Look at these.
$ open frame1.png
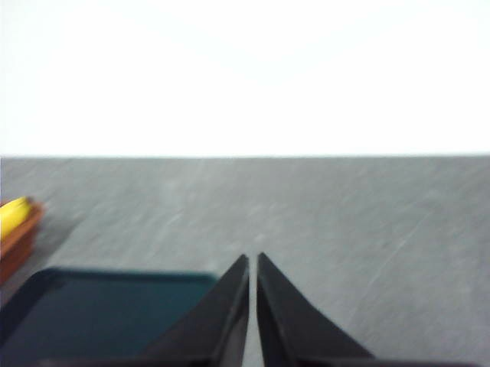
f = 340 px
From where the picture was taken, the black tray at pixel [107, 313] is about 43 cm away.
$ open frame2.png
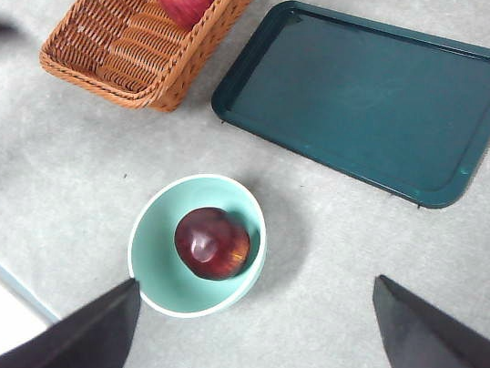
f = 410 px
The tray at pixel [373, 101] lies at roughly 40 cm from the camera.
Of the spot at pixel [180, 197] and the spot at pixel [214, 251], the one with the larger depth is the spot at pixel [180, 197].
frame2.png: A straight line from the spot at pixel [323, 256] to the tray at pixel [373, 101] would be 16 cm long.
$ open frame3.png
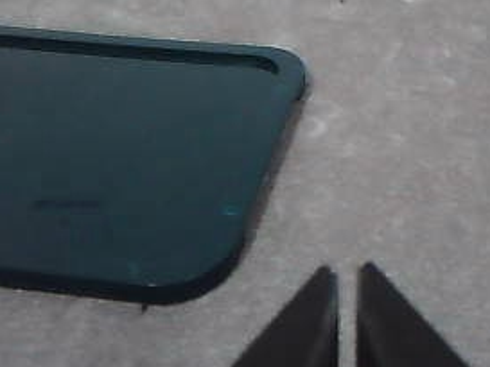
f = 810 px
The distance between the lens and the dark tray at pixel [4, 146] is 36 cm.
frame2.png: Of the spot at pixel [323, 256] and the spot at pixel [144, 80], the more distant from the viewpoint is the spot at pixel [144, 80].
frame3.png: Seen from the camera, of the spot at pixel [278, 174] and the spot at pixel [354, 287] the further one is the spot at pixel [278, 174].
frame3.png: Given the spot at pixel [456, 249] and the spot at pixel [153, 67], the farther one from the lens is the spot at pixel [153, 67].
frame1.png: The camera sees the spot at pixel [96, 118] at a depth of 77 cm.
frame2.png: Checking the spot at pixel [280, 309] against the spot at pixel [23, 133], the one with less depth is the spot at pixel [280, 309].
